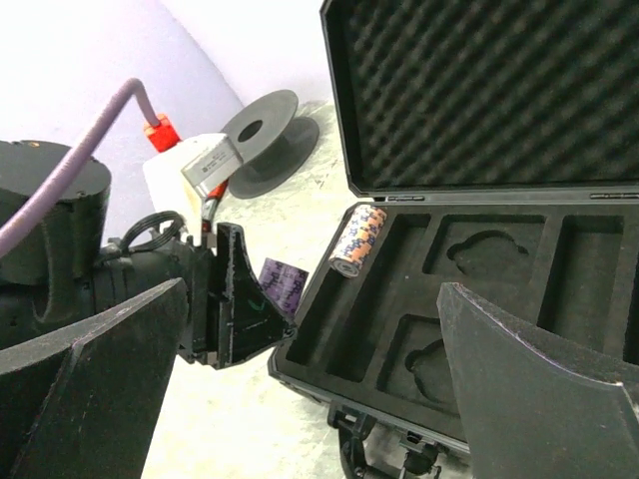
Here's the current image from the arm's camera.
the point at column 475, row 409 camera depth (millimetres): 113
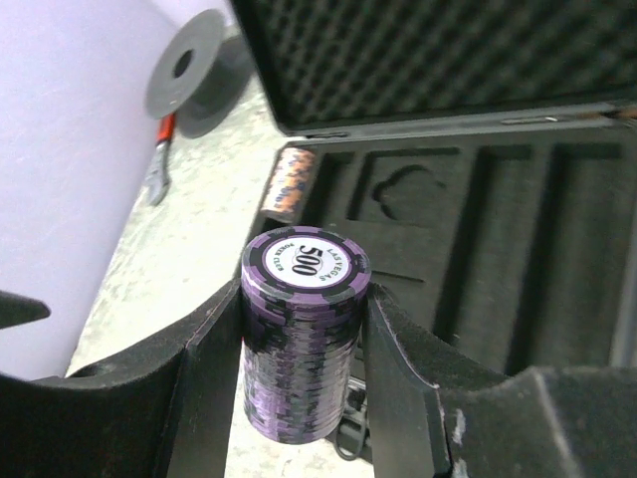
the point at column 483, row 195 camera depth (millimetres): 324
